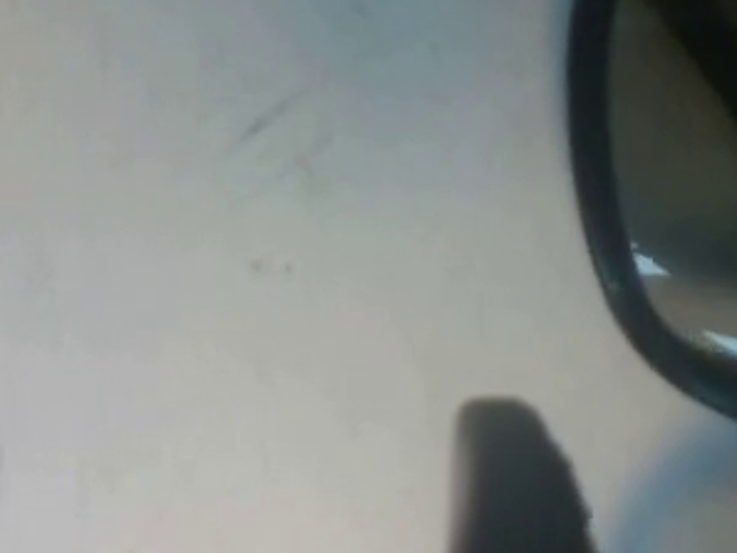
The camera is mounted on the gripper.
Estimate depth: the surface at x=450, y=363.
17.7cm or so.
How far is the surface at x=440, y=484 from where the picture was taken?
The depth is 18.0cm.
depth from camera for the surface at x=673, y=221
I'd say 17.6cm.
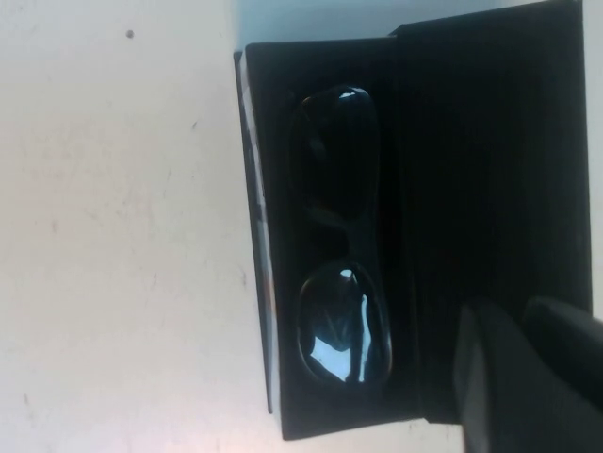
Estimate depth: the surface at x=187, y=137.
26.9cm or so.
How far is the surface at x=587, y=347 from where the picture was taken?
The depth is 9.3cm.
depth from camera for the surface at x=122, y=109
I'd say 26.3cm.
